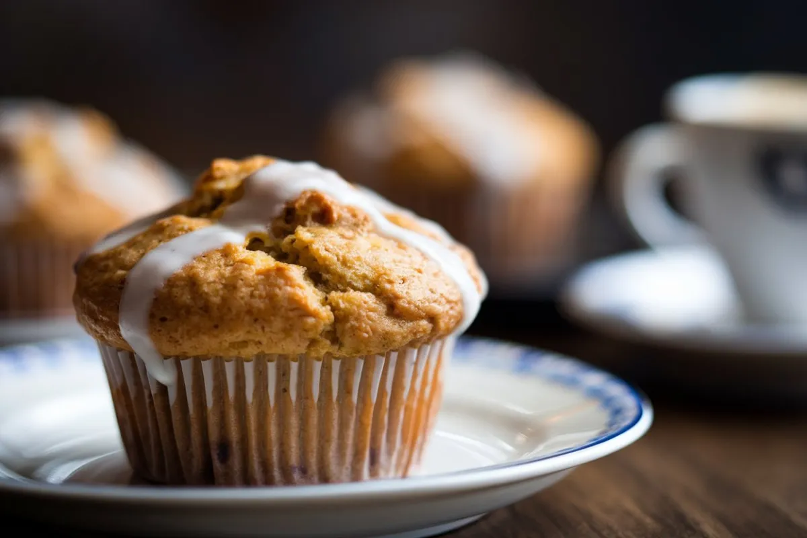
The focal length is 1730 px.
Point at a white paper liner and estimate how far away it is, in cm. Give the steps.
Pixel: (278, 415)
Endpoints: (120, 423), (437, 408)
Apparent size = √((437 − 120)² + (423 − 408)²) = 317 px
True size ≈ 6.1 cm
Depth = focal length × true size / apparent size = 1730 × 6.1 / 317 = 33.3 cm
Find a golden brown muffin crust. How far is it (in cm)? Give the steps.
Pixel: (278, 282)
Endpoints: (77, 278), (481, 284)
Apparent size = √((481 − 77)² + (284 − 278)²) = 404 px
True size ≈ 7.5 cm
Depth = focal length × true size / apparent size = 1730 × 7.5 / 404 = 32.1 cm
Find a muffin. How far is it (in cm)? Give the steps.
Pixel: (277, 330)
Endpoints: (96, 339), (477, 311)
Apparent size = √((477 − 96)² + (339 − 311)²) = 382 px
True size ≈ 7.2 cm
Depth = focal length × true size / apparent size = 1730 × 7.2 / 382 = 32.6 cm
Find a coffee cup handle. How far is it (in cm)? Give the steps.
Pixel: (649, 186)
Endpoints: (639, 128), (663, 246)
Apparent size = √((663 − 639)² + (246 − 128)²) = 120 px
True size ≈ 3.6 cm
Depth = focal length × true size / apparent size = 1730 × 3.6 / 120 = 51.9 cm
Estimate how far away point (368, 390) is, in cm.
33.1
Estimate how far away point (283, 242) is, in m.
0.326
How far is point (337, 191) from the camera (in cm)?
33.7
